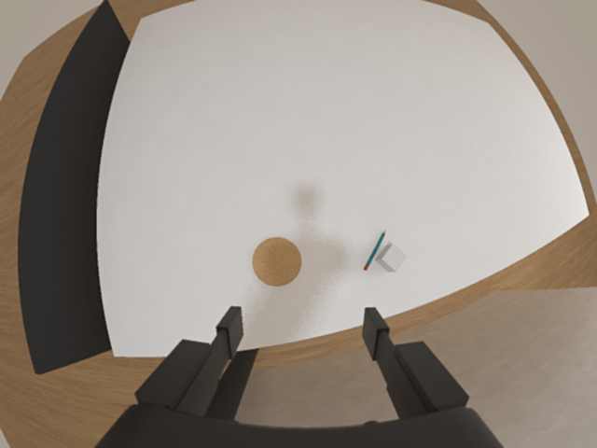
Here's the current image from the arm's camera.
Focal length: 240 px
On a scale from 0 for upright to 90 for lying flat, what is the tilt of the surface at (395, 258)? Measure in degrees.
roughly 90 degrees
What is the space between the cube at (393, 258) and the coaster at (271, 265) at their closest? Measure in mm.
roughly 142 millimetres
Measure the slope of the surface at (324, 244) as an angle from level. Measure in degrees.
roughly 0 degrees
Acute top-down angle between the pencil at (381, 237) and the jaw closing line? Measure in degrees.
roughly 59 degrees
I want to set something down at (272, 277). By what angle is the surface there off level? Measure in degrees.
roughly 0 degrees
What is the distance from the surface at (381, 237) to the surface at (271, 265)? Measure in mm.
roughly 218 millimetres
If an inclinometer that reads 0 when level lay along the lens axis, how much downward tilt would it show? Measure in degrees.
roughly 78 degrees
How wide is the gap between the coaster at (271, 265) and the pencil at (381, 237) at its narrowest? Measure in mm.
roughly 118 millimetres
